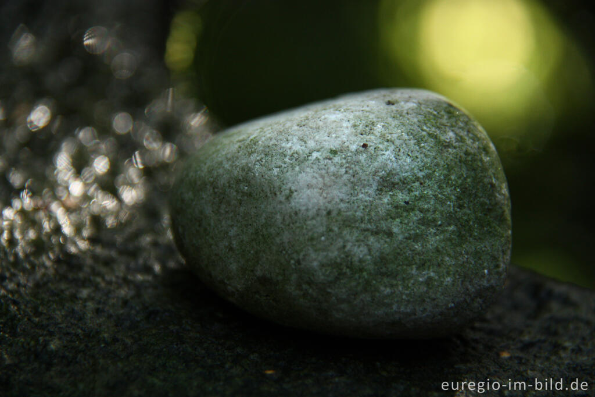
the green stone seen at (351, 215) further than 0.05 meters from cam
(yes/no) Yes.
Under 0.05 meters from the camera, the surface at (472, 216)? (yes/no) No.
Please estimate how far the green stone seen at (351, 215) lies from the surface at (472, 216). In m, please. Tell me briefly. About 0.021 meters, straight-line.
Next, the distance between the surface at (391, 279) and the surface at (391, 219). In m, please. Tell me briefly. About 0.010 meters, straight-line.
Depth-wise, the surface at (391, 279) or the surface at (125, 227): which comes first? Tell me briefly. It's the surface at (391, 279).
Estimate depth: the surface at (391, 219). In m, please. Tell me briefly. The surface at (391, 219) sits about 0.115 meters away.
